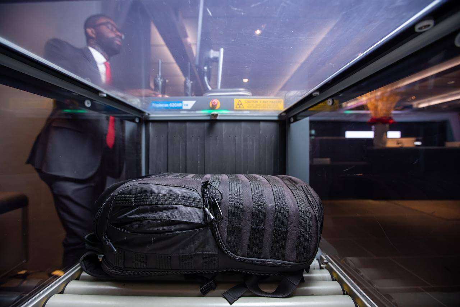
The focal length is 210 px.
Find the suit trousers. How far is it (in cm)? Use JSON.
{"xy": [75, 210], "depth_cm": 162.3}
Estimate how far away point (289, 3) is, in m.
0.946
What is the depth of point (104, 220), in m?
1.245
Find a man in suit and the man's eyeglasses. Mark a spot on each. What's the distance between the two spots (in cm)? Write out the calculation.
Man in suit: pixel (80, 136), depth ≈ 166.0 cm
Man's eyeglasses: pixel (111, 28), depth ≈ 106.3 cm
Difference across the image ≈ 77.9 cm
Depth difference = 166.0 − 106.3 = 59.7 cm
Distance = √(difference across the image² + depth difference²) = √(77.9² + 59.7²) = 98.1 cm
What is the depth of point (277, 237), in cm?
126.0
